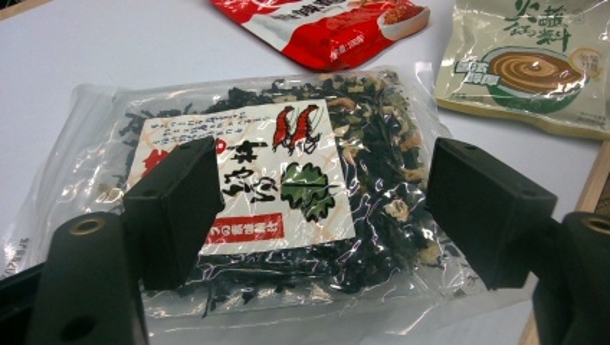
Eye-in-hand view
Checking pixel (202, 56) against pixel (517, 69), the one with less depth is pixel (517, 69).
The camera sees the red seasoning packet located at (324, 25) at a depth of 26.9 centimetres.
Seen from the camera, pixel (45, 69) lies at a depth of 27.2 centimetres.
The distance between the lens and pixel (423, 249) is 15.4 centimetres.
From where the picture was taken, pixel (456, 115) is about 23.2 centimetres away.
